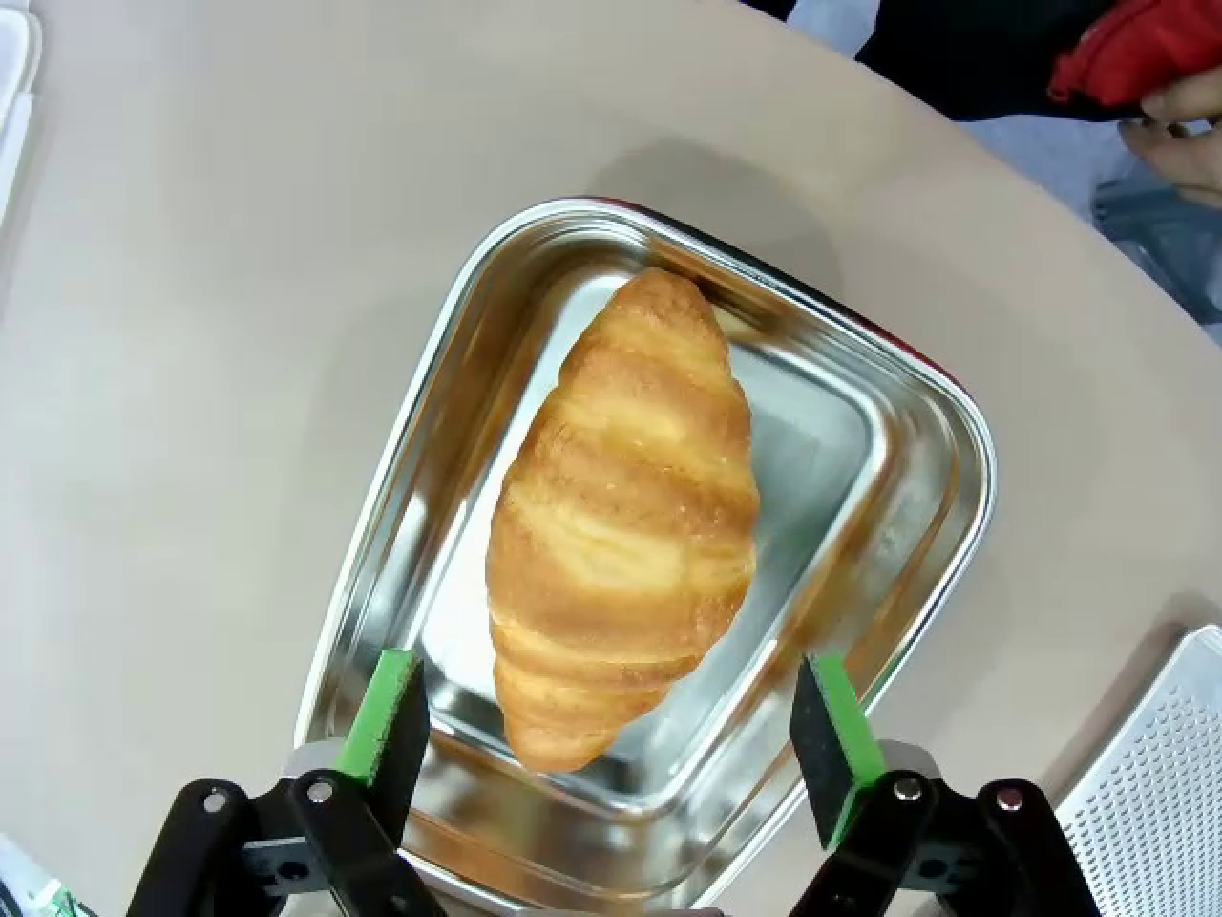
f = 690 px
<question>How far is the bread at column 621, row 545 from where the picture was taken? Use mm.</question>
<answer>154 millimetres</answer>
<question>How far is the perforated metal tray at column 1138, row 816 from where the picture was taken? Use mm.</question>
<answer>215 millimetres</answer>
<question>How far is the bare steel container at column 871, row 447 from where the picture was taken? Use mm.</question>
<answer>187 millimetres</answer>
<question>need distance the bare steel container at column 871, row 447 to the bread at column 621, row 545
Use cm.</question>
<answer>8.2 centimetres</answer>
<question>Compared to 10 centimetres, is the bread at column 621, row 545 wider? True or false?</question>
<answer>False</answer>
